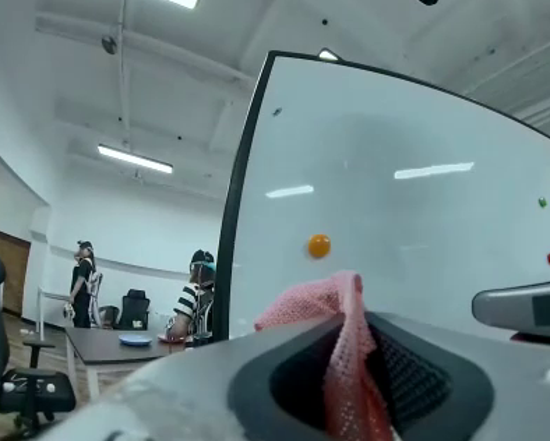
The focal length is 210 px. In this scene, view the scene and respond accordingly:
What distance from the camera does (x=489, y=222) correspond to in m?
0.247

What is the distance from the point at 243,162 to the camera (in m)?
0.316

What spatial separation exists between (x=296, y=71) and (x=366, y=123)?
19.7 centimetres

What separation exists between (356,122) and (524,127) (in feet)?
2.124

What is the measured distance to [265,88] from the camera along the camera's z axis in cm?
37.3

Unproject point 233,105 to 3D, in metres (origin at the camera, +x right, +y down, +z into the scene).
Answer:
(-0.615, -1.501, 2.664)

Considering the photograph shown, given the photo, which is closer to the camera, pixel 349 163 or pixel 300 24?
pixel 349 163

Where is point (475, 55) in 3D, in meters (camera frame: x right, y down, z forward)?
(2.049, -1.903, 1.199)

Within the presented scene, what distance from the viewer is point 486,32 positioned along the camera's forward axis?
934mm

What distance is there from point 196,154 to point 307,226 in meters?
3.923

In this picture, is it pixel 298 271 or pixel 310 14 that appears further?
pixel 310 14

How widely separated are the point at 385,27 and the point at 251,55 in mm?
1483

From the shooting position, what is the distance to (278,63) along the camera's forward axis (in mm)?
403

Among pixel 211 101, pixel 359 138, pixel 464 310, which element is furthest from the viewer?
pixel 211 101

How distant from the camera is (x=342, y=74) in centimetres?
38.5

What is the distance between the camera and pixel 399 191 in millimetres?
282

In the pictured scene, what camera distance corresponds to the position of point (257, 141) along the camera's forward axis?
0.330 metres
